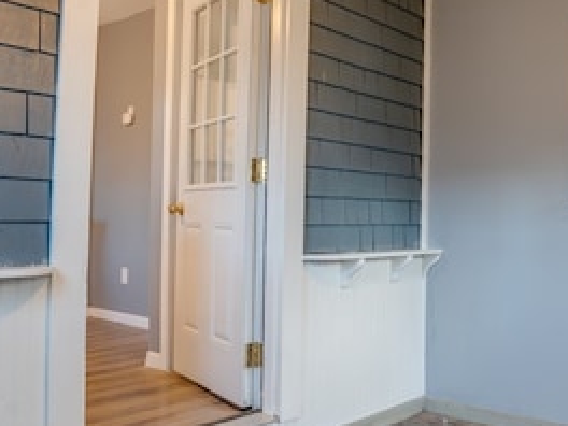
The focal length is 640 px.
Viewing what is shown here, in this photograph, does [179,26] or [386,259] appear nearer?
[386,259]

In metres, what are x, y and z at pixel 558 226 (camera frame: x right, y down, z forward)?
(1.30, 0.07, 2.84)

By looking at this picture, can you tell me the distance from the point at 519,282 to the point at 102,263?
389 cm

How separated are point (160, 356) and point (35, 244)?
1.95 meters

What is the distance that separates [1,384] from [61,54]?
97 cm

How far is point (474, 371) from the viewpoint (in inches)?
125

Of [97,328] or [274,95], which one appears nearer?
[274,95]

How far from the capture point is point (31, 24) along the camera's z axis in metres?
2.05

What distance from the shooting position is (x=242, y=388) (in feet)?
9.55

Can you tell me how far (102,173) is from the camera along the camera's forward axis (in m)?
5.85

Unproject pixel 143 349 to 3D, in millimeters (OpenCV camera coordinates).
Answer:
(-861, 880, 4458)

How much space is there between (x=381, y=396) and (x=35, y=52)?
215 centimetres

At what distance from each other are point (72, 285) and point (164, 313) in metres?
1.75

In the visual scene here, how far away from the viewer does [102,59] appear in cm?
594

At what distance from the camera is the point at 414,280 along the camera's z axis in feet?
11.0

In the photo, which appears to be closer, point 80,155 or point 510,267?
point 80,155

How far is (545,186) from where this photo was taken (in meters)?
2.89

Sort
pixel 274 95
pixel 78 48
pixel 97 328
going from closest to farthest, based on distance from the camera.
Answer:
pixel 78 48, pixel 274 95, pixel 97 328

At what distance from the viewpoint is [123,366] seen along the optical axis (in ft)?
13.0

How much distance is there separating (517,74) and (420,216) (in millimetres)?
913

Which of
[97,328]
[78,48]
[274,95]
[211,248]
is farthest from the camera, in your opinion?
[97,328]

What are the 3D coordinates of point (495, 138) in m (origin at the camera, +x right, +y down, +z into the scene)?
(1.09, -0.38, 3.10)

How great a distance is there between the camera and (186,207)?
3.60 metres
